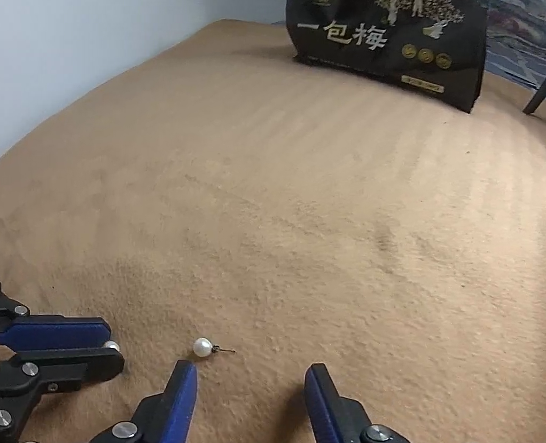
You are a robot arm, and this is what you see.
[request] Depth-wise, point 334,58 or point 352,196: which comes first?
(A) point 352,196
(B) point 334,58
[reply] A
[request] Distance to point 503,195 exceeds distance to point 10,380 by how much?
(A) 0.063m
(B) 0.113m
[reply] B
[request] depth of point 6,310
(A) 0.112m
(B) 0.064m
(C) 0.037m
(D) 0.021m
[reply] A
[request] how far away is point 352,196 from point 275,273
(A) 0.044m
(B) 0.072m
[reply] B
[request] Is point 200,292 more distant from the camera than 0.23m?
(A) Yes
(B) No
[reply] B
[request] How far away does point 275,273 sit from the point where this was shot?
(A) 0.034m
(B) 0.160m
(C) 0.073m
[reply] B
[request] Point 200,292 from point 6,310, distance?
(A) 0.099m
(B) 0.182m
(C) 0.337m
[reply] A
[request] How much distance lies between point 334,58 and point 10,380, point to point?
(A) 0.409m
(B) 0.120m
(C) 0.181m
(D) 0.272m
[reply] A
